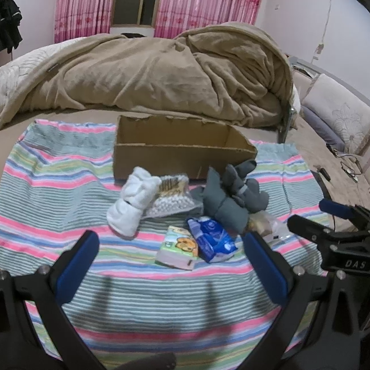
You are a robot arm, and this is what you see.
From the camera, how far is the blue tissue pack near (214, 239)?
Maybe 230 mm.
Figure out whether point (154, 48) or the bubble-wrap packet near (171, 196) is nearer the camera.
The bubble-wrap packet near (171, 196) is in front.
Does point (161, 142) lie beyond 210 mm of the camera? Yes or no?
yes
Depth-wise, the open cardboard box near (183, 162) or the heaped tan blanket near (143, 71): which comes first?
Pretty sure it's the open cardboard box.
